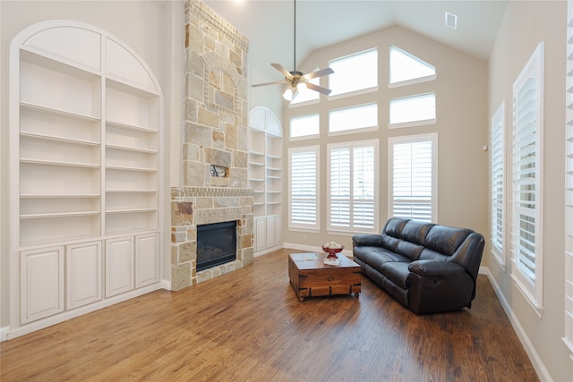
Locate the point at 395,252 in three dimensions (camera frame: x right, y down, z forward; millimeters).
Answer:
(1829, 1039, 4574)

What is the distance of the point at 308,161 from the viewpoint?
651 centimetres

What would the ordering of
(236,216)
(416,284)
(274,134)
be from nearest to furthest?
1. (416,284)
2. (236,216)
3. (274,134)

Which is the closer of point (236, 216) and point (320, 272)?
point (320, 272)

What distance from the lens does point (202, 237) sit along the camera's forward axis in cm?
451

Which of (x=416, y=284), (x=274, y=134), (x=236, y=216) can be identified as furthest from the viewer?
(x=274, y=134)

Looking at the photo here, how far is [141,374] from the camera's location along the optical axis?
2.13 meters

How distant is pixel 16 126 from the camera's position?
2.65 metres

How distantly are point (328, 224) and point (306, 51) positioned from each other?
4115 mm

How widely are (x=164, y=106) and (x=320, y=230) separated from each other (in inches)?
162

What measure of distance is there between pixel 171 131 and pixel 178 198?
1010 mm

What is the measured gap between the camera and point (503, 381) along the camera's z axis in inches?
80.4

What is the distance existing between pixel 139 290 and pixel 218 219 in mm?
1539

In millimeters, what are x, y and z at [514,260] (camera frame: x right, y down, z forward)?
(2328, 714, 2779)

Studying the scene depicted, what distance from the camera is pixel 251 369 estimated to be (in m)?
2.20

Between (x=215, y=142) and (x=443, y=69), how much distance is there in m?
4.39

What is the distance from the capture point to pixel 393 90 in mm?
5523

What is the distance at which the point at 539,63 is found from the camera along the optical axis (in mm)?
2113

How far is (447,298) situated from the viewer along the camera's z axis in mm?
3152

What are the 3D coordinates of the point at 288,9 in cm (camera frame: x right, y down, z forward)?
(4, -348, 520)

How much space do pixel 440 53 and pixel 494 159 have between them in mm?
2416

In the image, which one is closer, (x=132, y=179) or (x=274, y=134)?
(x=132, y=179)

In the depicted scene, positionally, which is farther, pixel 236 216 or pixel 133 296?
pixel 236 216
